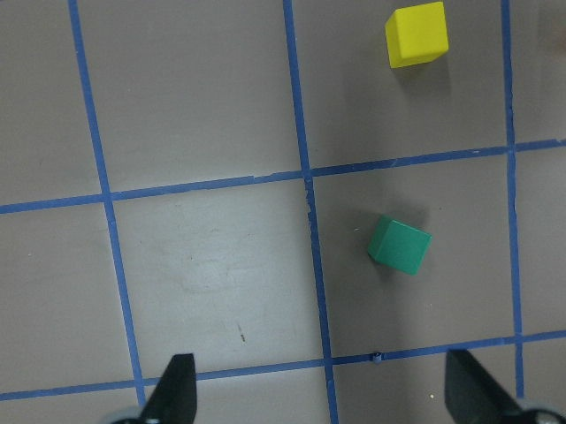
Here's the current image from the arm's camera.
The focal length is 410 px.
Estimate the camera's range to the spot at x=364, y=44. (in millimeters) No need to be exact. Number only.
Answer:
465
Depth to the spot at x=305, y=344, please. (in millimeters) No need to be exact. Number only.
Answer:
514
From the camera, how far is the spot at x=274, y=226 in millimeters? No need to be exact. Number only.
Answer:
493
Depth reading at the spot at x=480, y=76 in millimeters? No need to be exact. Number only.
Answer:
470
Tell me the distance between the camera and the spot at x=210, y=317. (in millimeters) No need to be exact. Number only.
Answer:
508
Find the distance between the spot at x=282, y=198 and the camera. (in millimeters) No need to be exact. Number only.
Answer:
488
